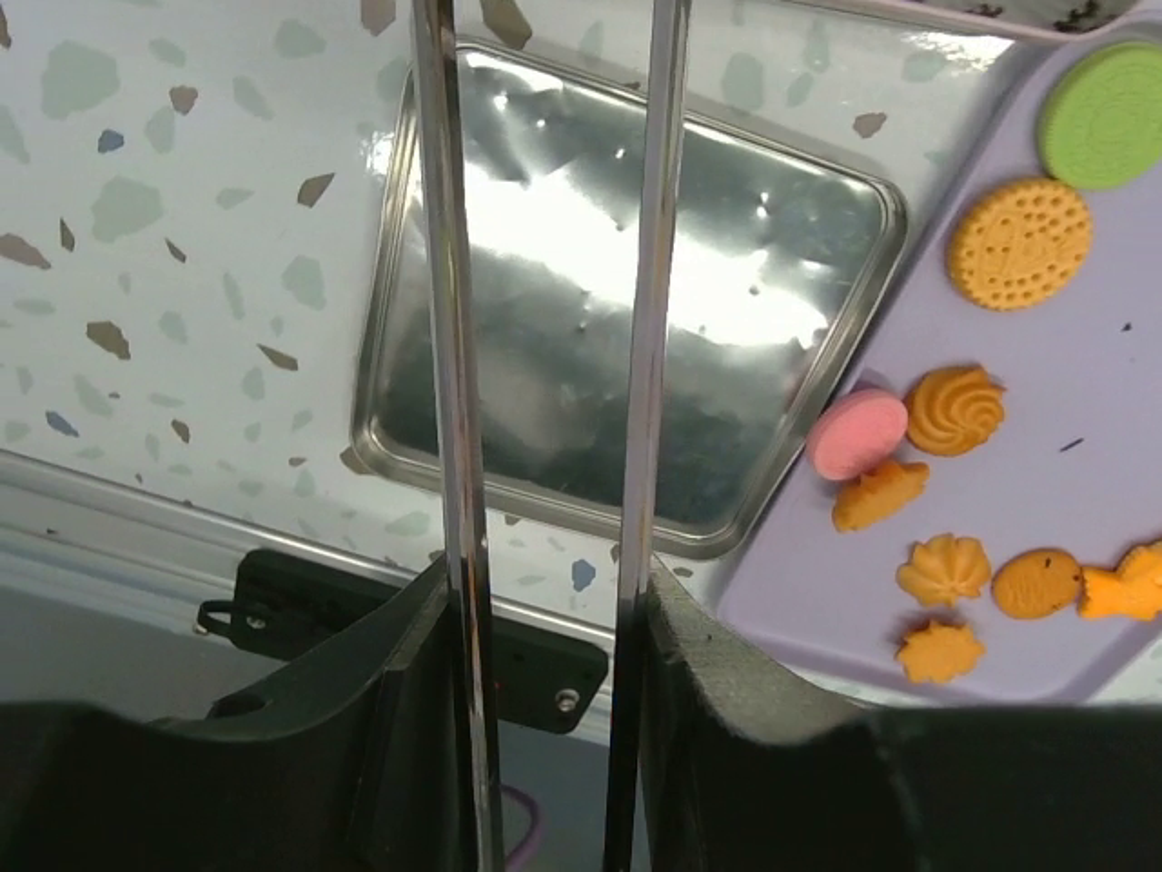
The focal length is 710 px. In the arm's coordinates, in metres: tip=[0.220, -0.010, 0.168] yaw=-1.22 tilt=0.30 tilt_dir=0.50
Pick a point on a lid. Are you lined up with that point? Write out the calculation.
Lid: pixel (783, 273)
Going straight down, the gripper lands at: (584, 301)
Gap right in the picture ≈ 0.076 m
Gap up in the picture ≈ 0.014 m
Picture right, in the arm's axes = (cos(yaw), sin(yaw)) = (cos(-1.22), sin(-1.22)) = (0.344, -0.939)
Picture up, in the arm's axes = (-sin(yaw), cos(yaw)) = (0.939, 0.344)
Move = gap right × picture right + gap up × picture up = 0.076 × (0.344, -0.939) + 0.014 × (0.939, 0.344) = (0.039, -0.067) m
Target = tip + move = (0.220, -0.010) + (0.039, -0.067) = (0.259, -0.077) m
Length of the move = √(0.039² + (-0.067)²) = 0.078 m
Lined up (within 0.02 m)? 0.078 ≥ 0.02, so no
